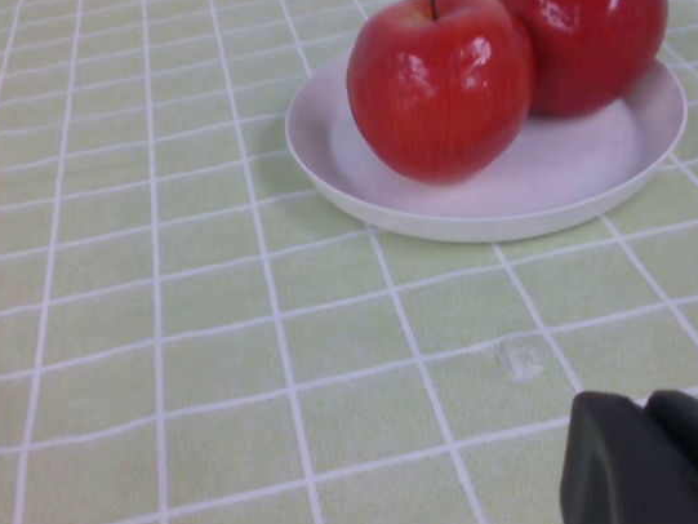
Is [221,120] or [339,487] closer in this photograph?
[339,487]

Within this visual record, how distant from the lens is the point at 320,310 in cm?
31.2

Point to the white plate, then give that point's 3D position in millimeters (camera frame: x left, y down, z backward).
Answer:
(545, 186), at (-87, -34, -351)

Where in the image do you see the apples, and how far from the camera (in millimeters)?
[440,81], 307 millimeters

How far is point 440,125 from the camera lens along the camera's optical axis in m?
0.315

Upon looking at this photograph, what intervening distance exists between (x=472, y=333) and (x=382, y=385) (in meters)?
0.041

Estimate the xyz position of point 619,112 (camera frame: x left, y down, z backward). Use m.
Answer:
(-0.130, -0.072, -0.383)

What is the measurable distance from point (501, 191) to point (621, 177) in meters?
0.051

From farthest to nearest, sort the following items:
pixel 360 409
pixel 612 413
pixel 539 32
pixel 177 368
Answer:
pixel 539 32 > pixel 177 368 > pixel 360 409 > pixel 612 413

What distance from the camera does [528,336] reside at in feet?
0.944

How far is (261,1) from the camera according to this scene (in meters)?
0.555

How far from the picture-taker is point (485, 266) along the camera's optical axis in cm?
31.9

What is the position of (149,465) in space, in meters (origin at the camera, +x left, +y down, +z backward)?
(0.069, 0.070, -0.265)

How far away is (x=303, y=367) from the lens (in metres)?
0.290

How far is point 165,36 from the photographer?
530 millimetres

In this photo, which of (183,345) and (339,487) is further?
(183,345)

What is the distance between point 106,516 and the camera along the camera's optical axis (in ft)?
0.825

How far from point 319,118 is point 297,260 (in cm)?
10.4

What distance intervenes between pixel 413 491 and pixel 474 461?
22 mm
